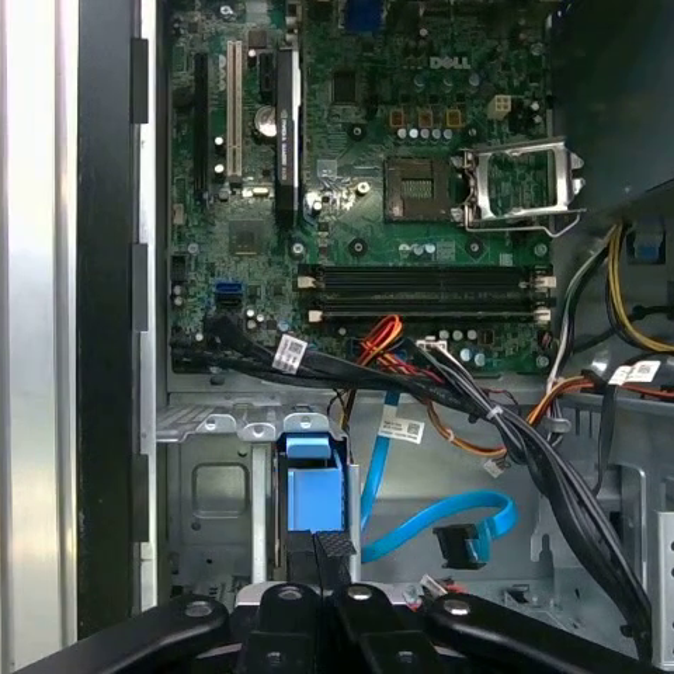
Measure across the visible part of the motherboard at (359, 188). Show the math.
True size ≈ 24.6 cm
Edge pixels: (170, 188), (556, 188)
Apparent size = 556 - 170 = 386 px
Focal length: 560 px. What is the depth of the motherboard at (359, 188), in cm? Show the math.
Depth = focal length × true size / apparent size = 560 × 24.6 / 386 = 35.7 cm
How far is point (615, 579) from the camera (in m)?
0.244
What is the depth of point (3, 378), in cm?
37.2
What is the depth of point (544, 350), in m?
0.357
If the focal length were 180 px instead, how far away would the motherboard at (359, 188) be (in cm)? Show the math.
Depth = focal length × true size / apparent size = 180 × 24.6 / 386 = 11.5 cm
